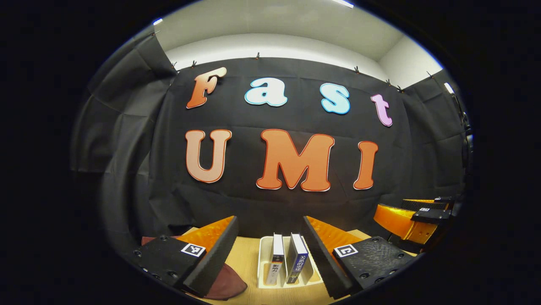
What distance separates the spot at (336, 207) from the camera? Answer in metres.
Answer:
Roughly 0.658 m.
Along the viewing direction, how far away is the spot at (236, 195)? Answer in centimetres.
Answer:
Roughly 66.9 cm.
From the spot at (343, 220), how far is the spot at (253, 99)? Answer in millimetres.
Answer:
Roughly 972 mm.
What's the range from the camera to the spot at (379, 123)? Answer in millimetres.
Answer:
Roughly 684 mm.
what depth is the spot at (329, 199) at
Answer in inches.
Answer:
Roughly 26.1 in.
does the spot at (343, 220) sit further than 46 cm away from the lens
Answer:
Yes.
